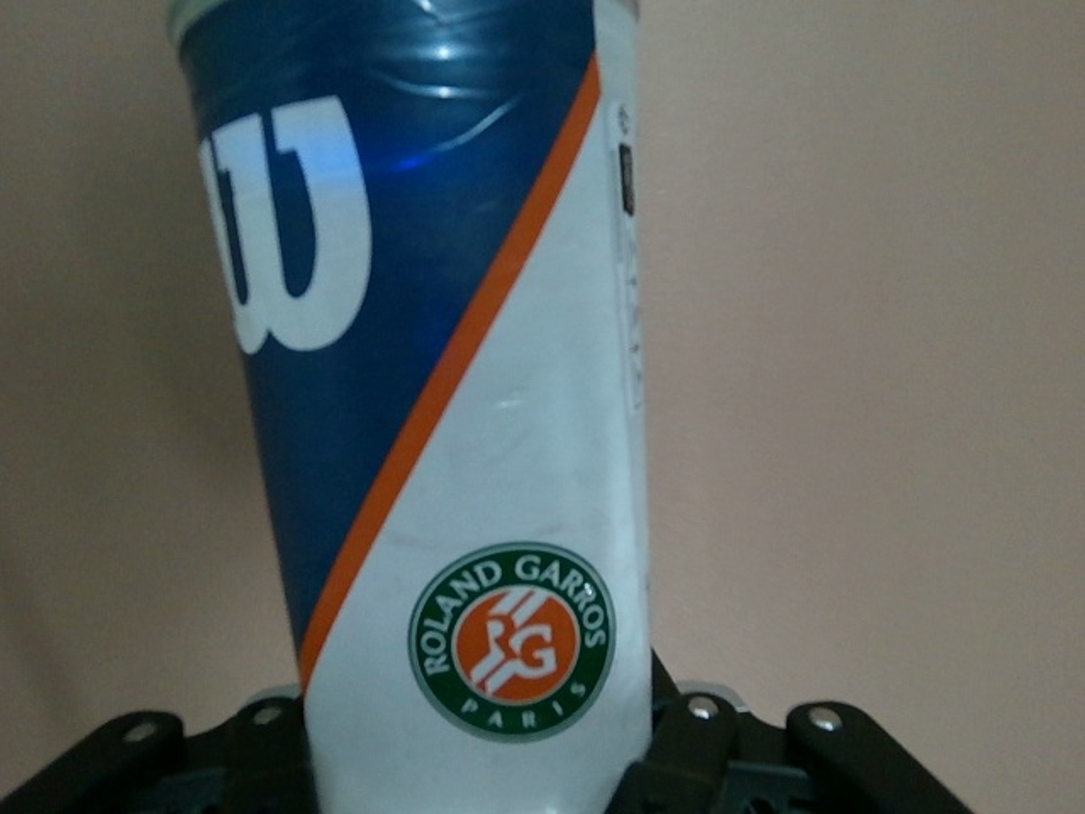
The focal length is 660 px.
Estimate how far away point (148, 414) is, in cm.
20.1
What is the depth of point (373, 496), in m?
0.09
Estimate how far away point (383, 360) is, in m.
0.08
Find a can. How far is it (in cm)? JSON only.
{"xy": [416, 161], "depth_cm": 7.8}
